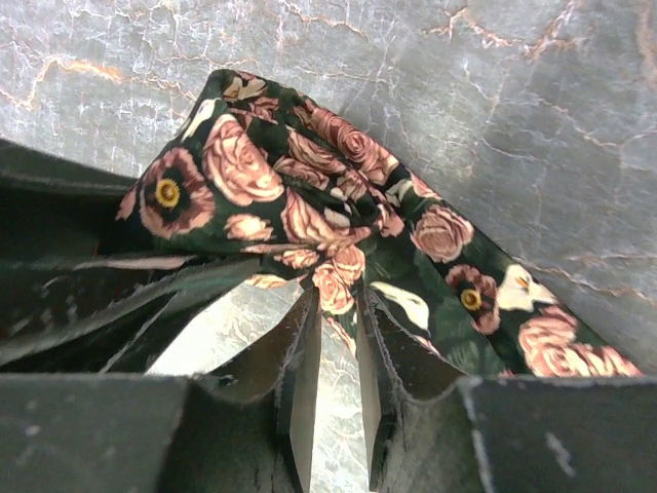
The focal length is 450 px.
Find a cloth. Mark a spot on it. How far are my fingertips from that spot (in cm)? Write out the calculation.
Where the fingertips would meet: at (337, 298), depth ≈ 15.0 cm
Cloth: at (270, 184), depth ≈ 10.8 cm
Forward = object depth − fingertip depth = 10.8 − 15.0 = -4.2 cm
Right of the fingertips ≈ -1.6 cm
Down from the fingertips ≈ -3.2 cm
Distance = √(forward² + right² + down²) = √((-4.2)² + (-1.6)² + (-3.2)²) = 5.5 cm
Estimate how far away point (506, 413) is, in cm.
3.2
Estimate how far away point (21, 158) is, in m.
0.104
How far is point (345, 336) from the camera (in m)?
0.180
